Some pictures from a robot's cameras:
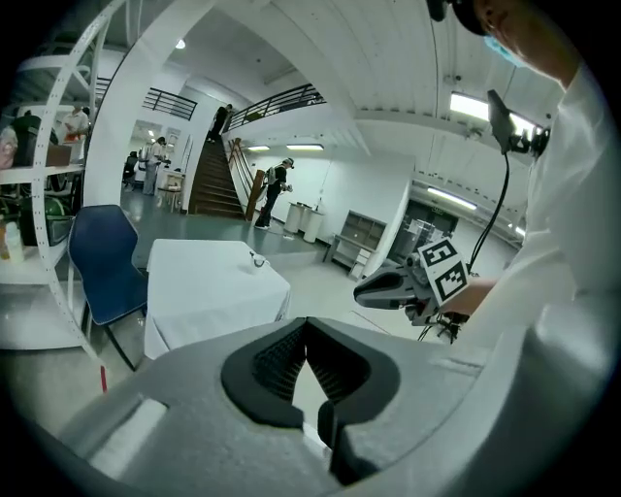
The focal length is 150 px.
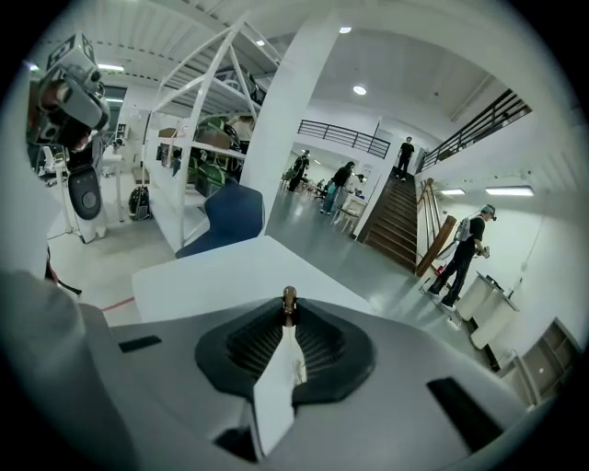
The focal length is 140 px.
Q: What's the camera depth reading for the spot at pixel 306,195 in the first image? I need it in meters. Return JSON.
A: {"value_m": 3.80}
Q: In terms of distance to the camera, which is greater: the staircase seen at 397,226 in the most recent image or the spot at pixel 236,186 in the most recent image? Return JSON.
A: {"value": "staircase seen at 397,226 in the most recent image"}
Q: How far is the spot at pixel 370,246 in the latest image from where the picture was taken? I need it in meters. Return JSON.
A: {"value_m": 2.55}
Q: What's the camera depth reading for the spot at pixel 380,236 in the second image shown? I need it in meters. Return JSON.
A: {"value_m": 2.63}
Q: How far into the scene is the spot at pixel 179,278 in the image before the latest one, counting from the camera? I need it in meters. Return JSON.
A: {"value_m": 0.50}
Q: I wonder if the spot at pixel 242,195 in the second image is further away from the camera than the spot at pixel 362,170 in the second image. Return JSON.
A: {"value": false}
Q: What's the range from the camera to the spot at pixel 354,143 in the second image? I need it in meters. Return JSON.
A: {"value_m": 4.78}
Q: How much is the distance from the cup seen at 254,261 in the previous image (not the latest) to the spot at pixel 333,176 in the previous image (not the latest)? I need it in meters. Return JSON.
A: {"value_m": 3.33}
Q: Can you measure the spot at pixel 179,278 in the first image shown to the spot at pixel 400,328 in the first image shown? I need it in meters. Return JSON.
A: {"value_m": 2.54}
